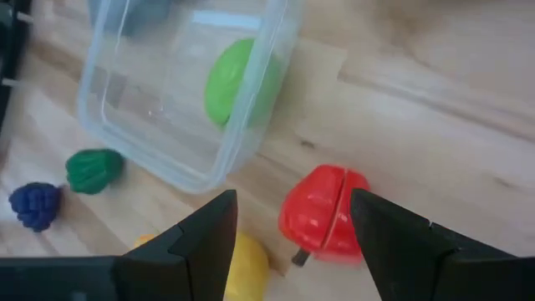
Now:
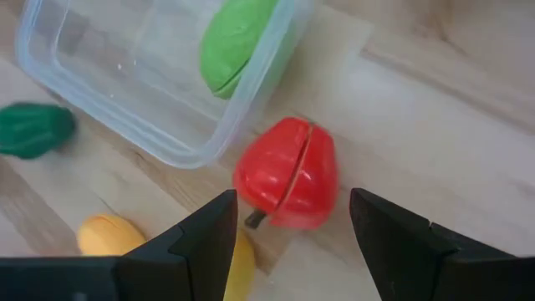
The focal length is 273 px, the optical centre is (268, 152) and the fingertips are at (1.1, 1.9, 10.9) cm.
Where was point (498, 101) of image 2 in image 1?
[468, 105]
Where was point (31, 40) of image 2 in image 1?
[87, 102]
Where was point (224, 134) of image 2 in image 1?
[223, 159]
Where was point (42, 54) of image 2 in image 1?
[95, 111]
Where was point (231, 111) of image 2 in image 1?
[226, 141]
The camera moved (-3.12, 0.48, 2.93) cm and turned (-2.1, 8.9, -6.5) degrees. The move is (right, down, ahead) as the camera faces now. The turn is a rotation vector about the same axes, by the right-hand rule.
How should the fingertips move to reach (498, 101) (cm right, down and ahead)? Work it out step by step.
Same point in image 1: (468, 105)
Lens distortion: small
Without the rotation = (468, 105) rotated by (2.1, -8.9, 6.5) degrees = (414, 118)
Parallax in x = 414 - 498 = -84 px
Pixels from centre = 414 - 268 = 146 px
Depth = (focal length * move right - pixels from centre * move ahead) / parallax = (273 * (-3.12) - 146 * 2.93) / (-84) = (-851.76 - 427.78) / (-84) = -1279.54 / (-84) = 15.2 cm
Right of the camera ~ 13.0 cm
Down from the camera ~ -2.9 cm
Offset = (right, down, depth) - fingertips = (13.0, -2.9, 15.2) - (1.1, 1.9, 10.9) = (11.9, -4.8, 4.3) cm
If I closed now, would that point be between the fingertips? no
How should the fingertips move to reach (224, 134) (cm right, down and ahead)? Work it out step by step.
Same point in image 1: (223, 159)
Lens distortion: small
Without the rotation = (223, 159) rotated by (2.1, -8.9, 6.5) degrees = (178, 141)
Parallax in x = 178 - 224 = -46 px
Pixels from centre = 178 - 268 = -90 px
Depth = (focal length * move right - pixels from centre * move ahead) / parallax = (273 * (-3.12) - (-90) * 2.93) / (-46) = (-851.76 - (-263.7)) / (-46) = -588.06 / (-46) = 12.8 cm
Right of the camera = (x - centre x) * depth / focal length = (224 - 268) * 12.8 / 273 = -2.1 cm
Down from the camera = (y - centre y) * depth / focal length = (134 - 152) * 12.8 / 273 = -0.8 cm
Offset = (right, down, depth) - fingertips = (-2.1, -0.8, 12.8) - (1.1, 1.9, 10.9) = (-3.2, -2.7, 1.9) cm
If I closed now, would that point be between the fingertips? no
